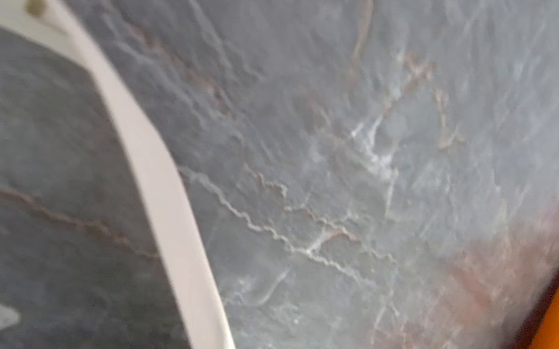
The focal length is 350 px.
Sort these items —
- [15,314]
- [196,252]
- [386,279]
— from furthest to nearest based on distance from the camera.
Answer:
[386,279] → [196,252] → [15,314]

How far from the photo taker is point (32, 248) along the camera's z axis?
5.5 centimetres

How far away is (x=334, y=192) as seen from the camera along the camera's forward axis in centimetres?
10.3

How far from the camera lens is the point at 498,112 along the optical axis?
14.5 cm

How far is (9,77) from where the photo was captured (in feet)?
0.153

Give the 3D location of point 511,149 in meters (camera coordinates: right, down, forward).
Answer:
(0.087, -0.008, 0.160)

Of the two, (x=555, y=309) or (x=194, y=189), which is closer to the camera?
(x=194, y=189)

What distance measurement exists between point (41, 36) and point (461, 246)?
0.540 ft

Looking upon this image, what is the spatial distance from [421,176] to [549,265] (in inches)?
6.58

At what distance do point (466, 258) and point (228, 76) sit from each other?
14.1cm

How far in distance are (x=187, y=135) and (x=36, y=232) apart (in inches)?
1.31

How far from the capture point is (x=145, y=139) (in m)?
0.064

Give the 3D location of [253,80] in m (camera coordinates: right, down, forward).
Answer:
(-0.006, -0.018, 0.076)

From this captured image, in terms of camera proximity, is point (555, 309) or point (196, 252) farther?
point (555, 309)

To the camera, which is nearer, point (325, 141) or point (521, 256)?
point (325, 141)

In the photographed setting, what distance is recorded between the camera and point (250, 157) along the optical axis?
0.081 m

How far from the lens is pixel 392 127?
0.362 ft

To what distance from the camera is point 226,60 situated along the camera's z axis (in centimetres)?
7.1

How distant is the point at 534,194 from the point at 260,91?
166mm

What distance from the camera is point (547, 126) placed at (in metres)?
0.174

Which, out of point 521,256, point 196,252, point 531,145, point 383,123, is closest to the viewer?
point 196,252

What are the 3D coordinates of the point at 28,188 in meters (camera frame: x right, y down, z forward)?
(-0.042, 0.002, 0.052)

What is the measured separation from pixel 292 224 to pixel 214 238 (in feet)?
0.077
